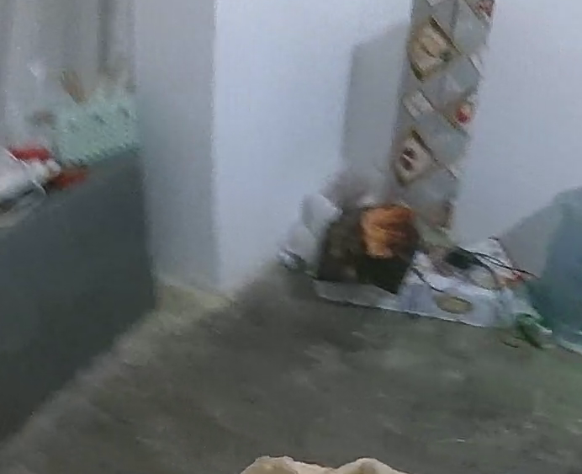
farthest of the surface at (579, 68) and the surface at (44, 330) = surface at (579, 68)
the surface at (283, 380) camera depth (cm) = 106.3
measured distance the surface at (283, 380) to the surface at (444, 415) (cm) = 34.5
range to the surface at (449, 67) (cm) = 116.3
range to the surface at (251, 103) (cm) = 121.1
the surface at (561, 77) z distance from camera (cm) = 115.9
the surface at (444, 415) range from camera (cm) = 97.0
